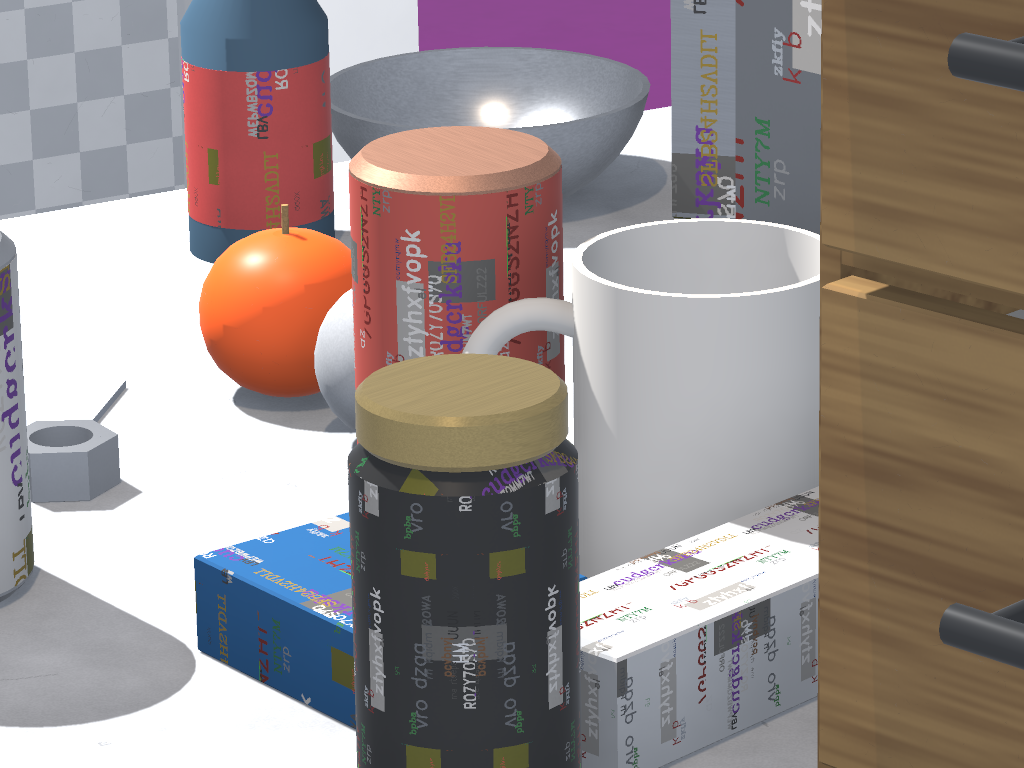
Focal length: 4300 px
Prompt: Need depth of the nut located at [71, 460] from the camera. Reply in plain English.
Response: Looking through the camera, the nut located at [71, 460] is about 139 cm away.

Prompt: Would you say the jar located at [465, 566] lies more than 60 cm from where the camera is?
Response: yes

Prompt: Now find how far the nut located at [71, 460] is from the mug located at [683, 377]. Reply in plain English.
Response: As the crow flies, the mug located at [683, 377] to the nut located at [71, 460] is 23 cm.

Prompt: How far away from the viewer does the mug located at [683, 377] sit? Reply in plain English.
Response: The camera is separated from the mug located at [683, 377] by 126 cm.

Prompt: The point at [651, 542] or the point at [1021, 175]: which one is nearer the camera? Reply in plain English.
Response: For the point at [651, 542] versus the point at [1021, 175], closer to the camera is the point at [1021, 175].

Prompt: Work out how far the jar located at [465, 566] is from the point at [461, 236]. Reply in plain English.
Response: The vector from the jar located at [465, 566] to the point at [461, 236] has a length of 22 cm.

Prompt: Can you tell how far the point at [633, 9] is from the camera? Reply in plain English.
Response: In camera coordinates, the point at [633, 9] has a depth of 567 cm.

